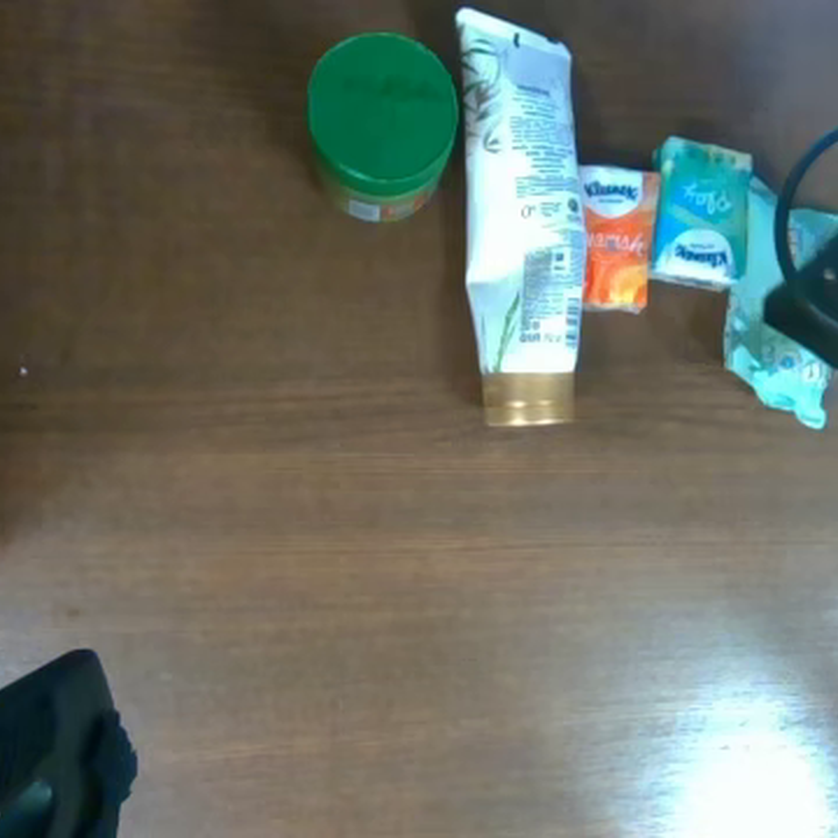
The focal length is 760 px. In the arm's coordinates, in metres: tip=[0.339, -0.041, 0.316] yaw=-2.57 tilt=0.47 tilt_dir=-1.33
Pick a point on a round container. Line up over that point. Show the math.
Round container: pixel (382, 94)
Spot straight below the gripper: (393, 475)
Error right in the image ≈ -0.009 m
Error up in the image ≈ 0.173 m
Image right, in the arm's axes = (cos(yaw), sin(yaw)) = (cos(-2.57), sin(-2.57)) = (-0.841, -0.541)
Image up, in the arm's axes = (-sin(yaw), cos(yaw)) = (0.541, -0.841)
Move = error right × image right + error up × image up = -0.009 × (-0.841, -0.541) + 0.173 × (0.541, -0.841) = (0.101, -0.141) m
Goal = tip + move = (0.339, -0.041) + (0.101, -0.141) = (0.440, -0.182) m
Distance to move = √(0.101² + (-0.141)²) = 0.173 m
Already lined up (within 0.02 m)? 0.173 ≥ 0.02, so no
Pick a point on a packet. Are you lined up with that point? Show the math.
Packet: pixel (620, 189)
Spot straight below the gripper: (393, 475)
Error right in the image ≈ 0.119 m
Error up in the image ≈ 0.155 m
Image right, in the arm's axes = (cos(yaw), sin(yaw)) = (cos(-2.57), sin(-2.57)) = (-0.841, -0.541)
Image up, in the arm's axes = (-sin(yaw), cos(yaw)) = (0.541, -0.841)
Move = error right × image right + error up × image up = 0.119 × (-0.841, -0.541) + 0.155 × (0.541, -0.841) = (-0.016, -0.195) m
Goal = tip + move = (0.339, -0.041) + (-0.016, -0.195) = (0.323, -0.236) m
Distance to move = √((-0.016)² + (-0.195)²) = 0.196 m
Lined up (within 0.02 m)? 0.196 ≥ 0.02, so no
